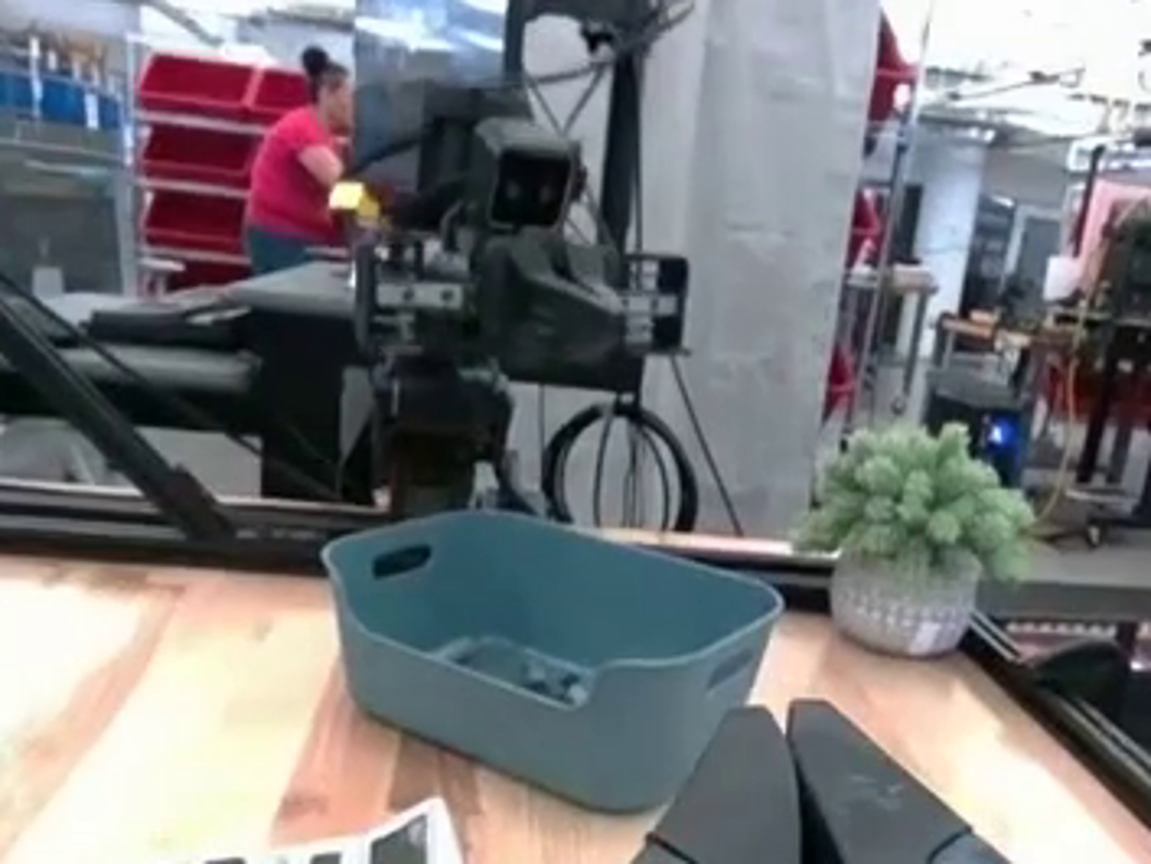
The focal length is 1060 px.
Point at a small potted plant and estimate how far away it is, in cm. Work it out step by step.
Position in the image: (921, 523)
Edges: (831, 616), (983, 464)
Span in the image = √((983 - 831)² + (616 - 464)²) = 215 px
True span ≈ 13.7 cm
Depth = focal length × true span / span in the image = 1060 × 13.7 / 215 = 67.5 cm
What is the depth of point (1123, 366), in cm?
440.4
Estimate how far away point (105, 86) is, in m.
4.72
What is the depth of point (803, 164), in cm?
223.1
